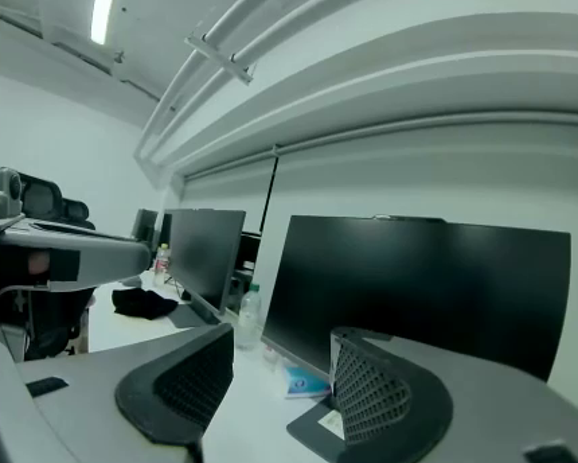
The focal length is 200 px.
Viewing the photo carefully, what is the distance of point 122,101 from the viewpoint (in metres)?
2.243

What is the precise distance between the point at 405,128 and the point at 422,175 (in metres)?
0.248

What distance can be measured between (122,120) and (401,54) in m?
3.519

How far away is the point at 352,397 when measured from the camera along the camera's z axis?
0.083 m

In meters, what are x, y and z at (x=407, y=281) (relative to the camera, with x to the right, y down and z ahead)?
(0.189, 0.081, 0.294)

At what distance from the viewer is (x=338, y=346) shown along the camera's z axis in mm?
101

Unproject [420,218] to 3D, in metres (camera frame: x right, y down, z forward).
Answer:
(0.219, -0.020, 0.307)

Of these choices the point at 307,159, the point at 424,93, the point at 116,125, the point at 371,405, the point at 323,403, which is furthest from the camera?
the point at 116,125

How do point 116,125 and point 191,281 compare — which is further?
point 116,125

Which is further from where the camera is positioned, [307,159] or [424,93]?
[307,159]

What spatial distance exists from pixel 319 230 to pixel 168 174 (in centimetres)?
280.5

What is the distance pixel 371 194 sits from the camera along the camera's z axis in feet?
2.809

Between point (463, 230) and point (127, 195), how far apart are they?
3387mm

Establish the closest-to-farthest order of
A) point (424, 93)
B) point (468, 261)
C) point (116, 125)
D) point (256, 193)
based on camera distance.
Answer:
point (468, 261), point (424, 93), point (256, 193), point (116, 125)

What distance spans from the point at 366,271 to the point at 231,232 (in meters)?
0.399

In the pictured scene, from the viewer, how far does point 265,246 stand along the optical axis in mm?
1222

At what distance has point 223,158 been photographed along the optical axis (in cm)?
167.7

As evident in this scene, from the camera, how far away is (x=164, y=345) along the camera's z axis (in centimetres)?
7.2

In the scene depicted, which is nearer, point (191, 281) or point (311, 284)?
point (311, 284)

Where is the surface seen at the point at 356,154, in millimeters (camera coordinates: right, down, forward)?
(338, -381, 942)

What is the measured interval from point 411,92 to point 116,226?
334.2cm

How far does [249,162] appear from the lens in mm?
1540

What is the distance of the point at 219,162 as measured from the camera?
1.781 meters
